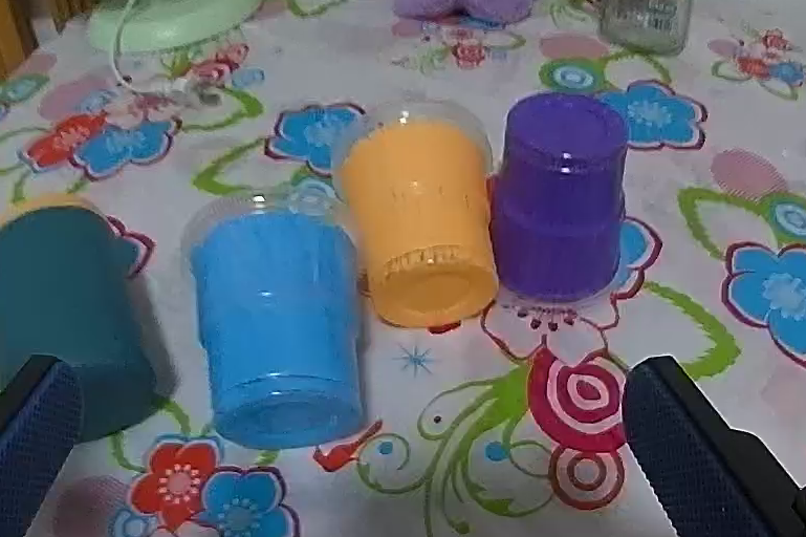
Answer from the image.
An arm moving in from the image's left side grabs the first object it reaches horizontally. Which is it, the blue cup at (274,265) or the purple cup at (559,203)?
the blue cup

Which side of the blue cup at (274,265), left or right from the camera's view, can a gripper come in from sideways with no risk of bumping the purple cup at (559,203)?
left

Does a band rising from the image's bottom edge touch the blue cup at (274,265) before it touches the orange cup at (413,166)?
yes

